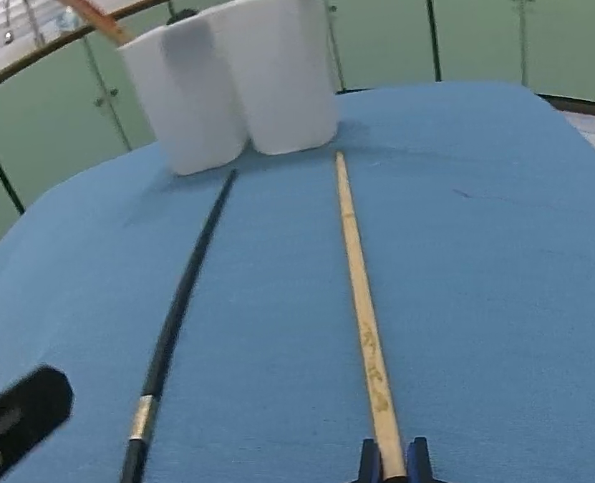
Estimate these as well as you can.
From the lens, the wooden chopstick near (366, 316) is about 16.5 centimeters away.
By my estimate, the holders near (226, 79) are 31.3 centimeters from the camera.
The holders near (226, 79) and the spot at pixel (412, 81) are 172.7 centimeters apart.
In this image, the depth of the black chopstick near (177, 316) is roughly 20.7 centimeters.
The real-world distance between the wooden chopstick near (366, 316) and the black chopstick near (177, 316) is approximately 9.6 centimeters.
With the spot at pixel (442, 252) set to zero depth, the spot at pixel (251, 243) sits at 5.1 centimeters.
Of the spot at pixel (412, 81) and the spot at pixel (218, 93), the camera is closer to the spot at pixel (218, 93).
In this photo, of the spot at pixel (457, 53) and the spot at pixel (229, 378), the more distant one is the spot at pixel (457, 53).
